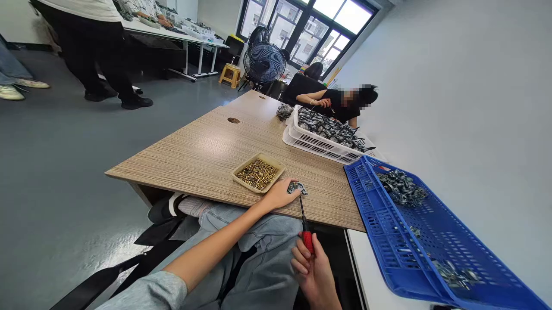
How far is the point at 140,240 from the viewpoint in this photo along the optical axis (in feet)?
2.39

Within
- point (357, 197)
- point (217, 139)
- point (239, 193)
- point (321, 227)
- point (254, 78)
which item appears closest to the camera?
point (239, 193)

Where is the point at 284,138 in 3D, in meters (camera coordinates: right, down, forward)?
(0.031, -0.112, 0.722)

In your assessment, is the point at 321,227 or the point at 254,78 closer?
the point at 321,227

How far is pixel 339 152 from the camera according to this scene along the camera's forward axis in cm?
73.3

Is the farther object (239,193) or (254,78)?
(254,78)

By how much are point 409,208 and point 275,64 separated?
6.149 ft

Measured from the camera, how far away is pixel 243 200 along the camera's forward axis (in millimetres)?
384

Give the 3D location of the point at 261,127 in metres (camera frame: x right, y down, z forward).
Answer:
(-0.096, -0.201, 0.760)

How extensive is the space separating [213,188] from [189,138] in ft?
0.84

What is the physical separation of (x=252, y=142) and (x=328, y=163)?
443mm

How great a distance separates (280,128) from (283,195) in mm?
575

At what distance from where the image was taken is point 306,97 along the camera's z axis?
1296mm

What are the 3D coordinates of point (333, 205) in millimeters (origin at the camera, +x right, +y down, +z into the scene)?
(205, 259, 517)

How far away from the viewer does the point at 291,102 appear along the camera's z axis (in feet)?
6.46

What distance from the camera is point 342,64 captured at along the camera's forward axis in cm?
358.6

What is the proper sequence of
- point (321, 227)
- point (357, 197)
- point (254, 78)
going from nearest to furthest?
1. point (357, 197)
2. point (321, 227)
3. point (254, 78)

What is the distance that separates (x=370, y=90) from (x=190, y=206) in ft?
4.88

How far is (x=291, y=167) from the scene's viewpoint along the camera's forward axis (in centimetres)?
58.5

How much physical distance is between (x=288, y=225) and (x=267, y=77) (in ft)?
6.22

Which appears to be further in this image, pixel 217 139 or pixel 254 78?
pixel 254 78

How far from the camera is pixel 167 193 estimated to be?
1.689 feet

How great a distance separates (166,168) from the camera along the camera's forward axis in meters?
0.37
